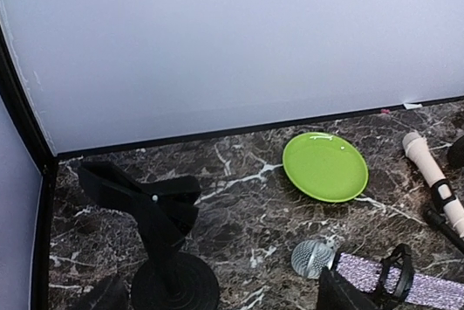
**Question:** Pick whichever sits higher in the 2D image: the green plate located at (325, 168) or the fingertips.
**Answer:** The green plate located at (325, 168).

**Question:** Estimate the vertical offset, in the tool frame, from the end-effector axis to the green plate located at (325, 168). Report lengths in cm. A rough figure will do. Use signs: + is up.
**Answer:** -16

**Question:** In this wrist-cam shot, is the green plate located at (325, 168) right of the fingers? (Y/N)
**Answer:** Y.

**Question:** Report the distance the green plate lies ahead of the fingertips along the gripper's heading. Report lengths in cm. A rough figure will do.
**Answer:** 35

